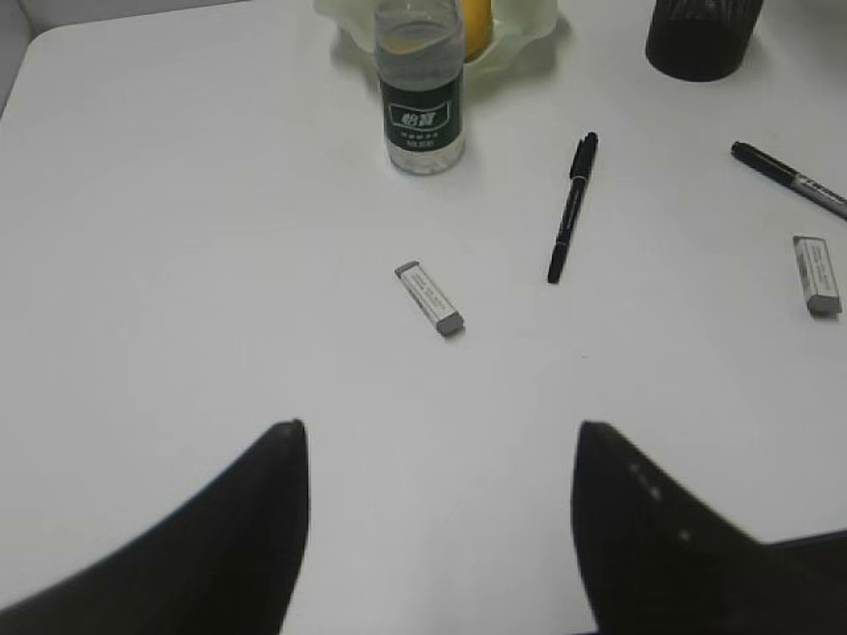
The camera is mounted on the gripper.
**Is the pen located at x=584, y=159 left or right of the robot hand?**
I'm going with right.

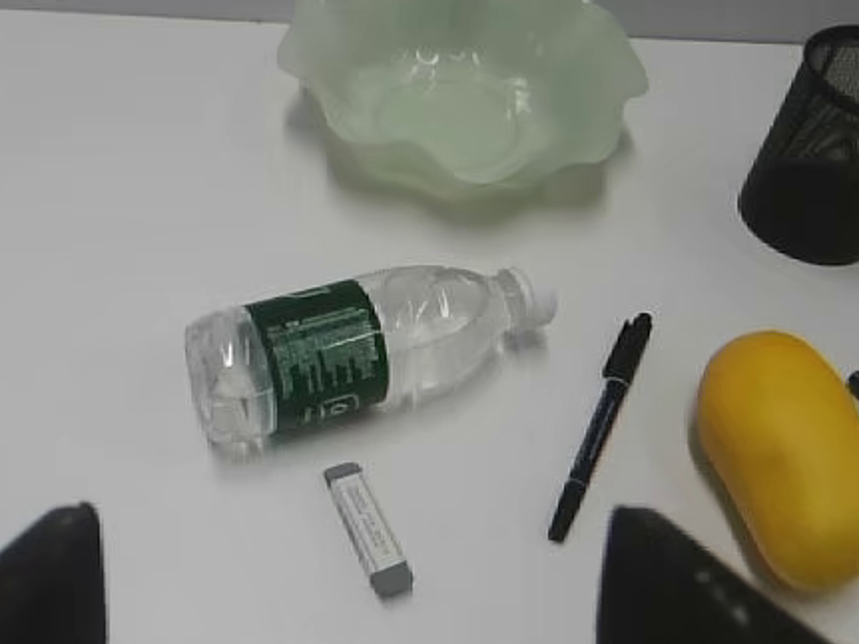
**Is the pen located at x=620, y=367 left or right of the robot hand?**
I'm going with right.

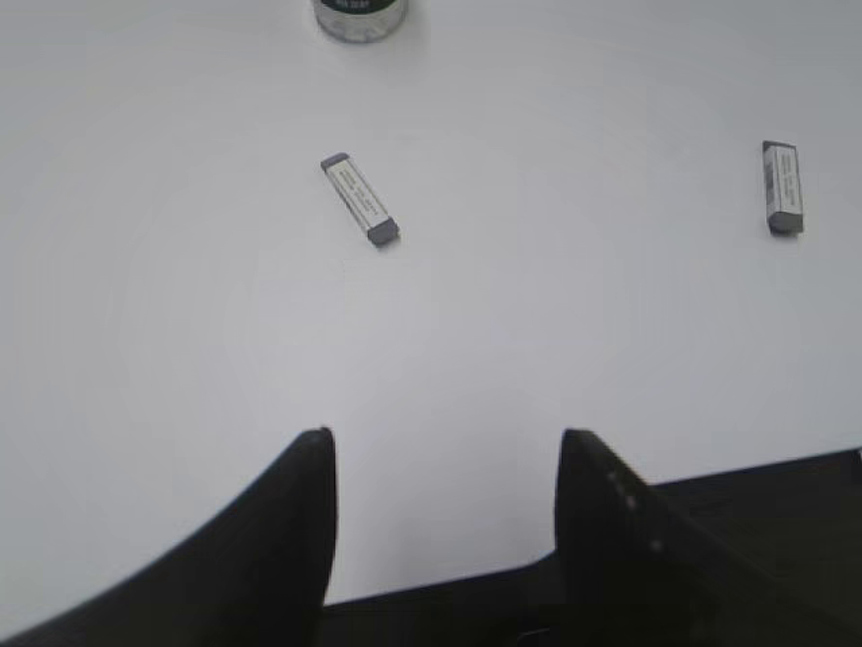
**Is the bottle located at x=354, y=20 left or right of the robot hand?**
I'm going with left.

